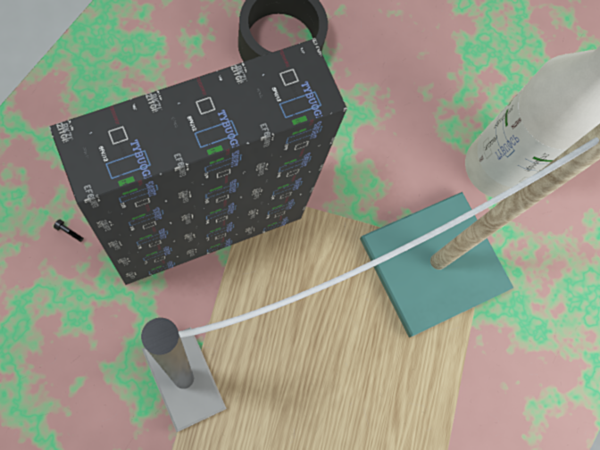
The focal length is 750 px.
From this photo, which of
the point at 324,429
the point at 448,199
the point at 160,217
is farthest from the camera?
the point at 448,199

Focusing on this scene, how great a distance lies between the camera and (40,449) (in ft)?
2.31

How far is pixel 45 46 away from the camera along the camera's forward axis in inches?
69.44

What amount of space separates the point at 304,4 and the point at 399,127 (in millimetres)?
169

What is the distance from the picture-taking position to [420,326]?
2.500ft

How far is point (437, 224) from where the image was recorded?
0.79 meters

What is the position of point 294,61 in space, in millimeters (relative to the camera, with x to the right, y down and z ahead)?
(-4, -114, 525)

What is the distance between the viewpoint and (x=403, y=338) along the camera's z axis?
77.2cm

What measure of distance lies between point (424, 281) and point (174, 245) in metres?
0.26

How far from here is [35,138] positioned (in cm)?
78.4

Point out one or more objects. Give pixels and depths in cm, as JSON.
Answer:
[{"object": "bolt", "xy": [67, 229], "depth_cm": 75.4}, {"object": "bottle", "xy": [562, 104], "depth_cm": 63.2}, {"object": "box", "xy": [203, 159], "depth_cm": 49.9}]

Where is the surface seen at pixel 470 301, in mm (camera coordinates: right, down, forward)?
(175, 78, 775)

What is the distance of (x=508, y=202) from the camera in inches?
22.68

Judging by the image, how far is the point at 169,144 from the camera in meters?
0.50

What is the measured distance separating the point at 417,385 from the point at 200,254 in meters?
0.26

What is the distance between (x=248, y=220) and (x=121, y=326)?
0.559 feet

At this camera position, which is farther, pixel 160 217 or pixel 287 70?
pixel 160 217

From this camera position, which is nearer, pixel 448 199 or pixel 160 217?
pixel 160 217
